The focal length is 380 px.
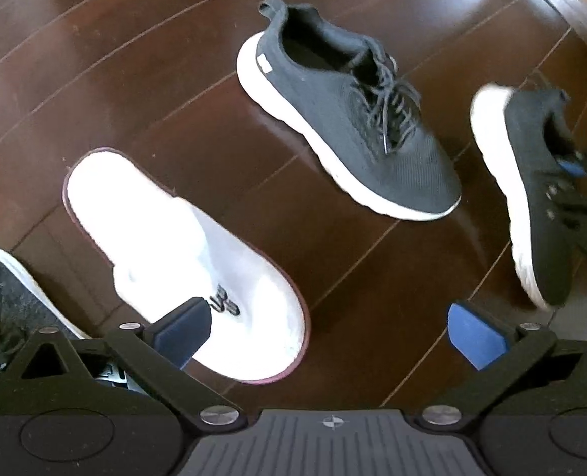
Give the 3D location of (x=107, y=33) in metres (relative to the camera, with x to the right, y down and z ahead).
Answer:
(-0.237, -0.244, 0.373)

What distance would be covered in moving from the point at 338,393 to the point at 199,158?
0.875 ft

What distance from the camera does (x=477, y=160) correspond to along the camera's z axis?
42.3 centimetres

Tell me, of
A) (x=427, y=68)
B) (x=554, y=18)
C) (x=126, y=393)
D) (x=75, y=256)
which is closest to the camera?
(x=126, y=393)

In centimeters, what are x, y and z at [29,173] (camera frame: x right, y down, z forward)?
(-28.5, -6.3, 32.6)

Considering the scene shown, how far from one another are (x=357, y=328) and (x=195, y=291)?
0.16 metres

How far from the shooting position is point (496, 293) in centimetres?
39.0

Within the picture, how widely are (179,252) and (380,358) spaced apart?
21.5cm

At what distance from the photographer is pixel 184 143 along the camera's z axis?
363 mm

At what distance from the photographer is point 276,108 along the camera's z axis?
36.7 centimetres

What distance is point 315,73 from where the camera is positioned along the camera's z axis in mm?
312

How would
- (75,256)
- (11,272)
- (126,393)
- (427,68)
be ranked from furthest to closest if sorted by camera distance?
(427,68)
(75,256)
(11,272)
(126,393)

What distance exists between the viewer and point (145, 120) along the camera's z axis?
0.36 meters

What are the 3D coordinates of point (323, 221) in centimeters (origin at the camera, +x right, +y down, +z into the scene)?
(2.9, -1.6, 37.3)

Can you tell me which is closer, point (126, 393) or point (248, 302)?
point (126, 393)

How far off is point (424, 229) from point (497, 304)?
0.423 feet

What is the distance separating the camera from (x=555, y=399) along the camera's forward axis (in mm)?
55

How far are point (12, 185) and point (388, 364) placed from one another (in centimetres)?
43.6

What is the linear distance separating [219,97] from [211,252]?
175mm

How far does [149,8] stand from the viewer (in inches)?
15.35

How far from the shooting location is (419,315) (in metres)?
0.37

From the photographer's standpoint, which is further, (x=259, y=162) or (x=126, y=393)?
(x=259, y=162)

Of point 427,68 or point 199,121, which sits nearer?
point 199,121
